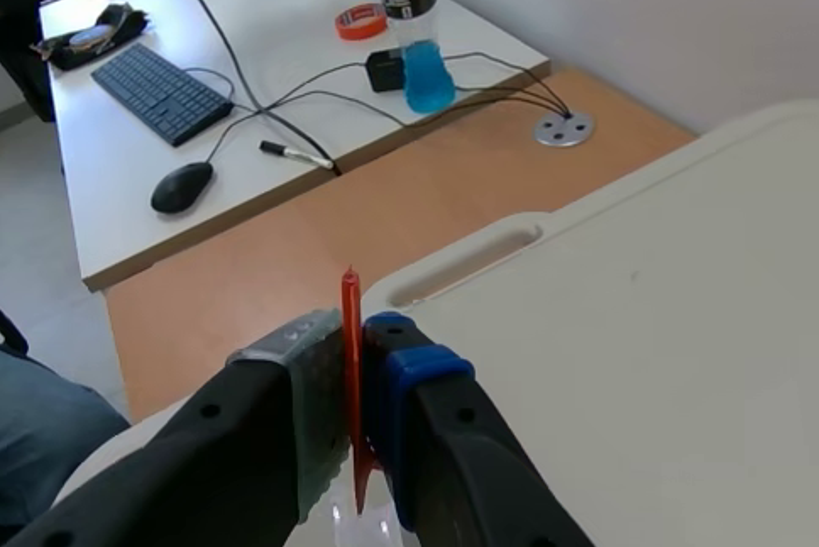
(1) If objects were handed over in order from the top of the image to the bottom, which of the mouse or the blue solution would be handed over first?
Solution: the blue solution
(2) With x increasing rightward, is the step dx from the image centre to the mouse positive?
Solution: no
(3) If the photo is cropped starting at the upper edge, would the mouse be removed before the blue solution?
Solution: no
(4) If a bug swapped left and right in a detector, which object would it wrongly call the left one, the blue solution or the mouse?
Solution: the blue solution
